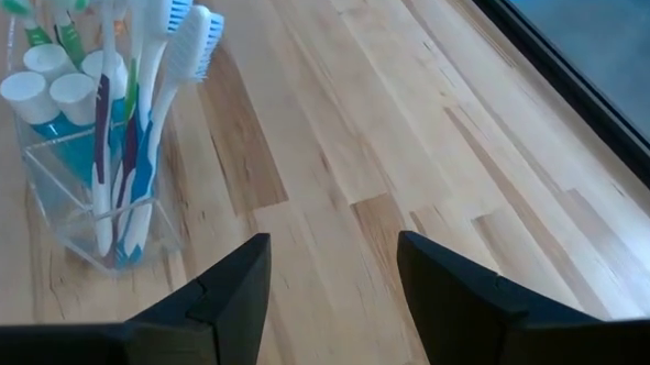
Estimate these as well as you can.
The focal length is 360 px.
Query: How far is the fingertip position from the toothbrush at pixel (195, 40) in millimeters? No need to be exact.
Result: 90
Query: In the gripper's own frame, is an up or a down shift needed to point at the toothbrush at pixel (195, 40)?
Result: up
